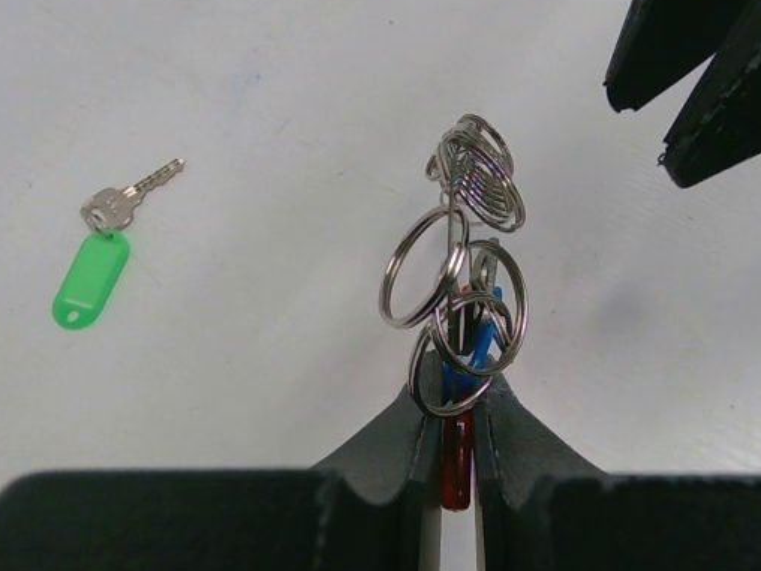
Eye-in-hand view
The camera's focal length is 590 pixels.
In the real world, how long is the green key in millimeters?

about 47 millimetres

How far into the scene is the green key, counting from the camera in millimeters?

about 262 millimetres

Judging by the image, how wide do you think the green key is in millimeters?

about 22 millimetres

